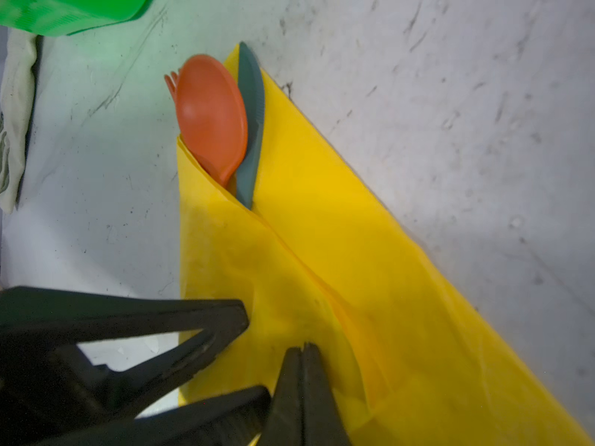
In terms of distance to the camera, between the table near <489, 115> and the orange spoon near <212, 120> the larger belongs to the orange spoon.
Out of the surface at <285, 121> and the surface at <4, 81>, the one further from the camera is the surface at <4, 81>.
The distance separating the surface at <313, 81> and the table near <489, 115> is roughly 59 millimetres.
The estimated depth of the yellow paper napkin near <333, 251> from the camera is 90 millimetres.
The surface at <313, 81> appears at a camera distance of 96 millimetres.
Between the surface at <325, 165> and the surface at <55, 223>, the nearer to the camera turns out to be the surface at <325, 165>.
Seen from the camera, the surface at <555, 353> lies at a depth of 62 millimetres.
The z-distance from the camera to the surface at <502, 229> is 66 millimetres.
